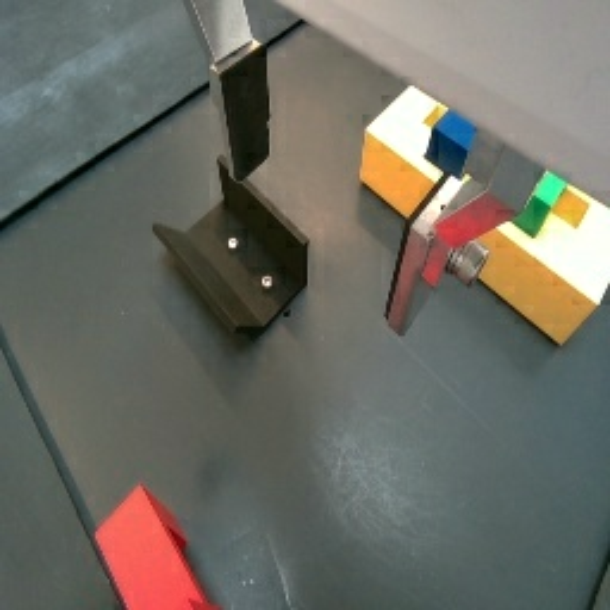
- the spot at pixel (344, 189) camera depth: 16 inches
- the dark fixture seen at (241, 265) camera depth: 14 inches
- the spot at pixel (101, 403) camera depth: 12 inches
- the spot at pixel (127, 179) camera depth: 17 inches
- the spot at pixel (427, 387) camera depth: 12 inches
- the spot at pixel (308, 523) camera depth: 11 inches
